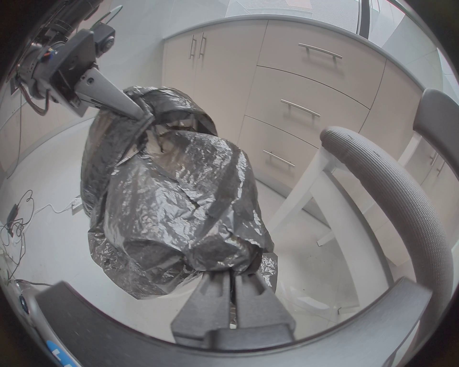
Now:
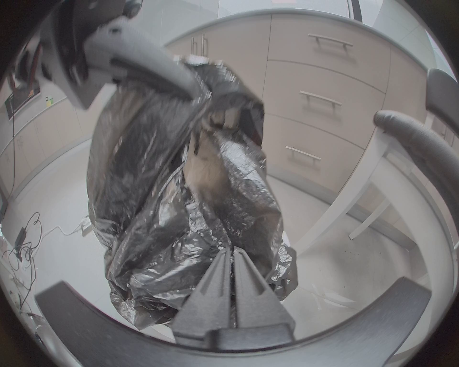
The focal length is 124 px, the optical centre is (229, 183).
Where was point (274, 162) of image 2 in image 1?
[254, 164]
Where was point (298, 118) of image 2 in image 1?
[277, 124]
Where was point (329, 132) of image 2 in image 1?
[306, 141]
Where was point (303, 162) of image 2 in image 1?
[279, 166]
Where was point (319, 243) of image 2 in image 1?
[283, 244]
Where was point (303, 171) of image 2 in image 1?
[279, 175]
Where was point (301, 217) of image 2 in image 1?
[270, 217]
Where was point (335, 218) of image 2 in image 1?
[281, 221]
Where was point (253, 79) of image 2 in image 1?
[241, 83]
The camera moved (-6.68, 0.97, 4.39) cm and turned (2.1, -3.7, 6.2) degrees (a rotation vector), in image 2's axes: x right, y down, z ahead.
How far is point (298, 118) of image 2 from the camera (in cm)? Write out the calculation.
Same point in image 1: (277, 124)
Lens distortion: too large to triangulate
Estimated depth ≈ 41.1 cm
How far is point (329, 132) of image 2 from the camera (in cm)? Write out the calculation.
Same point in image 1: (306, 141)
Lens distortion: too large to triangulate
Estimated depth ≈ 36.4 cm
